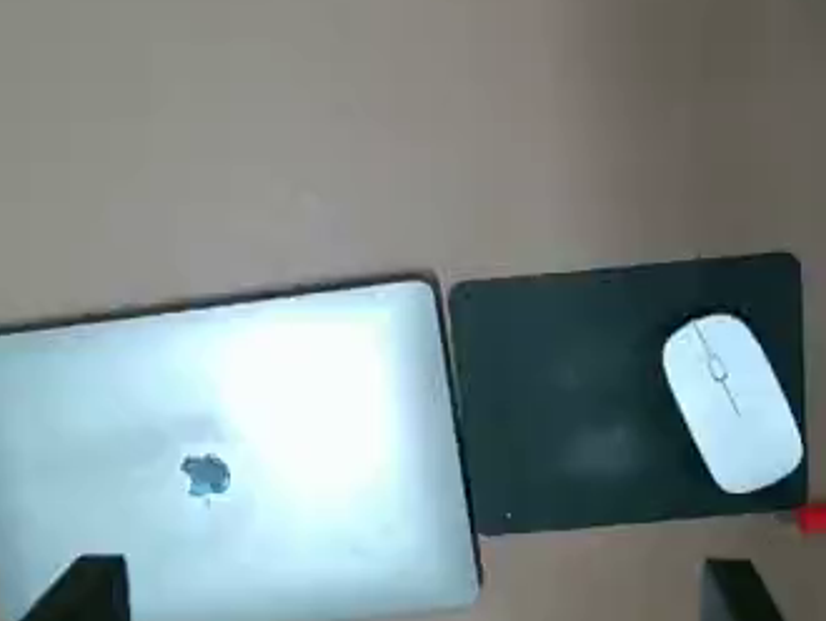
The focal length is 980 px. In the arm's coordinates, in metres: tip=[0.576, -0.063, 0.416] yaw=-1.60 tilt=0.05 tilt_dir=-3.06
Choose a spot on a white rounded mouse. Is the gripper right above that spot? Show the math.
White rounded mouse: at (734, 406)
Going straight down, the gripper lands at: (468, 218)
Offset right in the image ≈ 0.153 m
Offset up in the image ≈ -0.107 m
Image right, in the arm's axes = (cos(yaw), sin(yaw)) = (cos(-1.60), sin(-1.60)) = (-0.029, -1.000)
Image up, in the arm's axes = (-sin(yaw), cos(yaw)) = (1.000, -0.029)
Move = offset right × image right + offset up × image up = 0.153 × (-0.029, -1.000) + (-0.107) × (1.000, -0.029) = (-0.111, -0.150) m
New position = tip + move = (0.576, -0.063) + (-0.111, -0.150) = (0.465, -0.213) m
Length of the move = √((-0.111)² + (-0.150)²) = 0.187 m
Lined up (within 0.02 m)? 0.187 ≥ 0.02, so no
